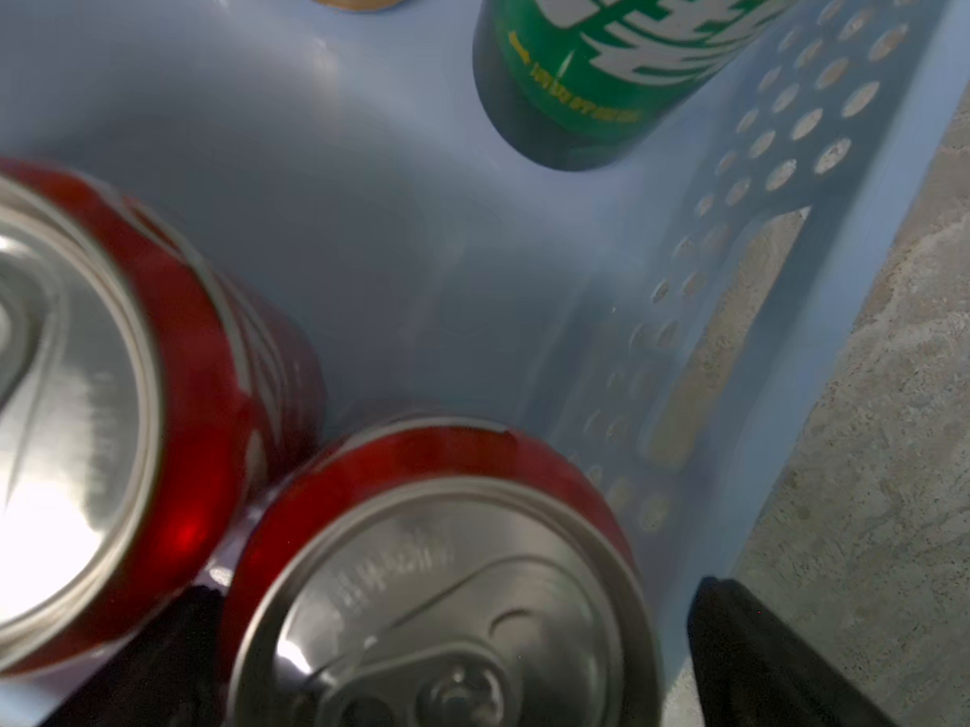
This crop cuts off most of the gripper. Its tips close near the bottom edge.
### Tool tip moves 5.2 centimeters along its heading. Still short of the green can at x=627, y=3 afterwards?
yes

### how far to the red cola can at x=437, y=655 from the fingertips
2.5 centimeters

### In order to align with the green can at x=627, y=3, should the arm translate left or right?
right

### In the picture from the camera on the wrist, what's the up/down difference between the green can at x=627, y=3 and the gripper's direction line?
up: 10.4 centimeters

